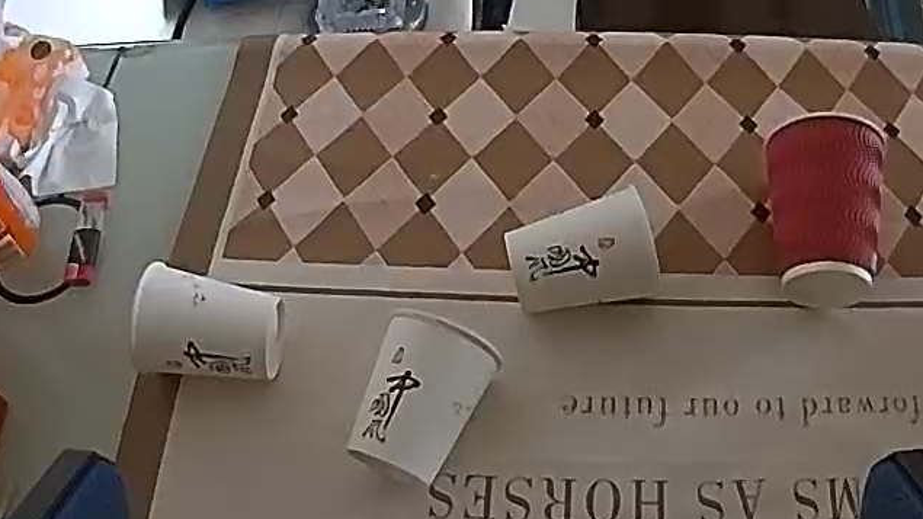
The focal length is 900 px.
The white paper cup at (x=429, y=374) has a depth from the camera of 49.8 cm.
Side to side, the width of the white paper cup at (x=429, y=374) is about 6.2 cm.
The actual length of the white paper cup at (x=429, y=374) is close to 8.9 cm.
